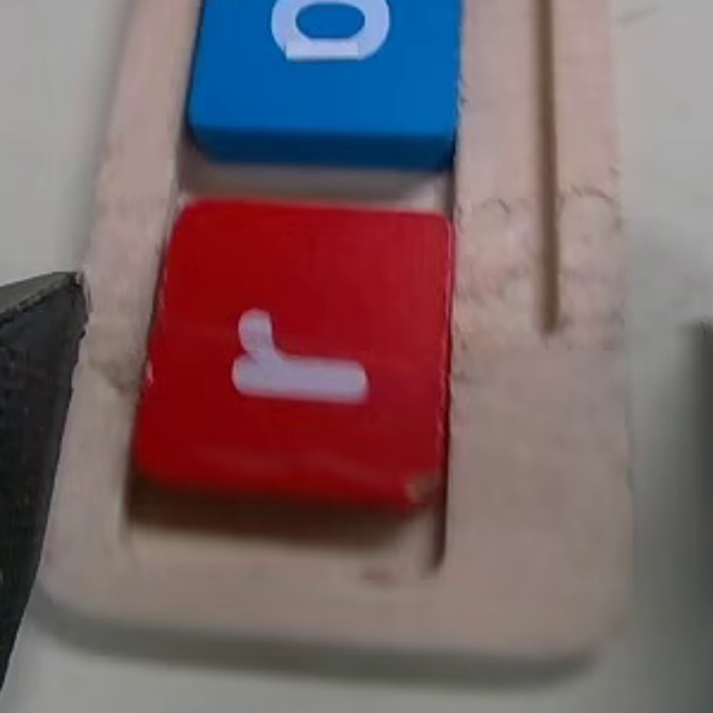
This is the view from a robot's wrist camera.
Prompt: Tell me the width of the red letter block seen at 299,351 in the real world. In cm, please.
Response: It measures about 3 cm.

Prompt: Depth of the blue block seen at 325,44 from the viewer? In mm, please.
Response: Maybe 112 mm.

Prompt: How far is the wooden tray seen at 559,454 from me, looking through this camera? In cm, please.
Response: The camera is 10 cm from the wooden tray seen at 559,454.

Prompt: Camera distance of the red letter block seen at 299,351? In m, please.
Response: It's roughly 0.10 m from the lens.

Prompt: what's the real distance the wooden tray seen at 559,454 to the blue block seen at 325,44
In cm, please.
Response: roughly 5 cm

